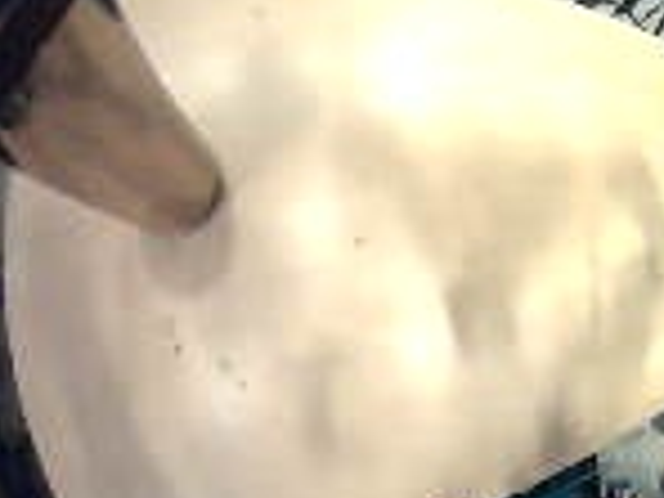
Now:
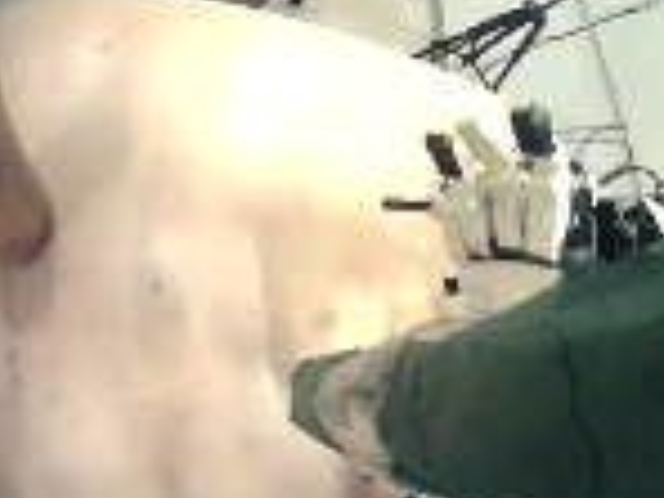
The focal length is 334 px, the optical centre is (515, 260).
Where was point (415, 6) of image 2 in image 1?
out of view
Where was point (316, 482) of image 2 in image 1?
[514, 432]
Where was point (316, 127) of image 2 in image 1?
[507, 75]
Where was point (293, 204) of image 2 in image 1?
[496, 151]
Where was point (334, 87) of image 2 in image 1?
[516, 35]
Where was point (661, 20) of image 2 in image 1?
out of view
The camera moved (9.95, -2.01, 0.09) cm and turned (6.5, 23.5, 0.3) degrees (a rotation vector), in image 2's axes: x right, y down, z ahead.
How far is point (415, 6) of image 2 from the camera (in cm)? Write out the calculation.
In image 1: out of view, so can't triangulate
Depth by eye ≈ 160.9 cm
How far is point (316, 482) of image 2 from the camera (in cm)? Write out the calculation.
In image 1: (514, 432)
Lens distortion: too large to triangulate
Depth by eye ≈ 33.5 cm
